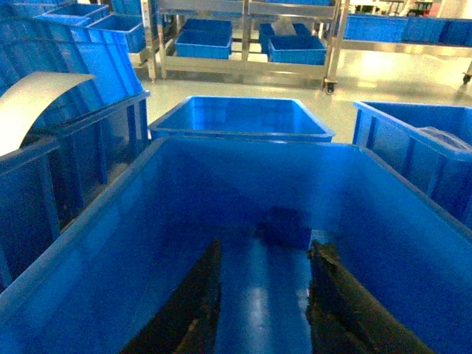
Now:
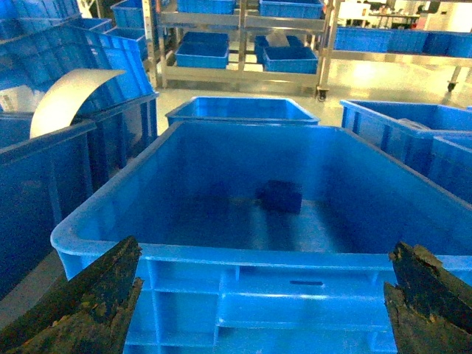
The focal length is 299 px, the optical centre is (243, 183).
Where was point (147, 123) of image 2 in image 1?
[136, 127]
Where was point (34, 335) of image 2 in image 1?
on the gripper
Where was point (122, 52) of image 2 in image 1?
[103, 47]
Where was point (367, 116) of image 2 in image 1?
[387, 123]
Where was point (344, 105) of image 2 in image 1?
[358, 107]
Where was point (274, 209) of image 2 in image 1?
[277, 244]
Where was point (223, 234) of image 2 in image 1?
hidden
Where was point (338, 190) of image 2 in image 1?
[355, 225]
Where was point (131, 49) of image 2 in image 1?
[116, 43]
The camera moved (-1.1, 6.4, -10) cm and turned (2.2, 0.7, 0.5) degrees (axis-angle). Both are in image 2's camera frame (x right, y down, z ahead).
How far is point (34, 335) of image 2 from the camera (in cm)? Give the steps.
In image 1: it moves with the camera, so can't triangulate
Depth ≈ 5.8 cm
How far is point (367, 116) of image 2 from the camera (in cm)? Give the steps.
In image 1: (387, 123)
Lens distortion: small
With the camera's turn undone = (387, 123) rotated by (-2.2, -0.7, -0.5) degrees = (381, 134)
Parallax in y = 134 - 116 = 18 px
Pixels from centre = 134 - 183 = -49 px
Depth = (focal length × move down - pixels from centre × move ahead) / parallax = (299 × 6.4 - (-49) × (-10)) / 18 = (1913.6 - 490) / 18 = 1423.6 / 18 = 79.1 cm
